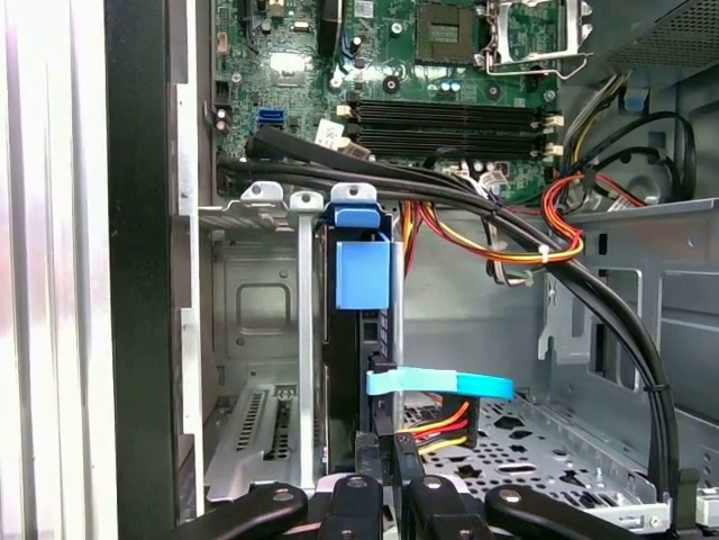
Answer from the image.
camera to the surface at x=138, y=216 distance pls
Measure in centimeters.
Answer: 14.3
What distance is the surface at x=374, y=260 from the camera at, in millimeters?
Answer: 171
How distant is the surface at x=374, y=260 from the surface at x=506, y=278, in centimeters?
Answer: 14.6
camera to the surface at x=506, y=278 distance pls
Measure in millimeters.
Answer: 287
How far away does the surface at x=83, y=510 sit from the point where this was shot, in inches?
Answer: 12.2
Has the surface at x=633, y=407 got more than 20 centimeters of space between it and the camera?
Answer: Yes
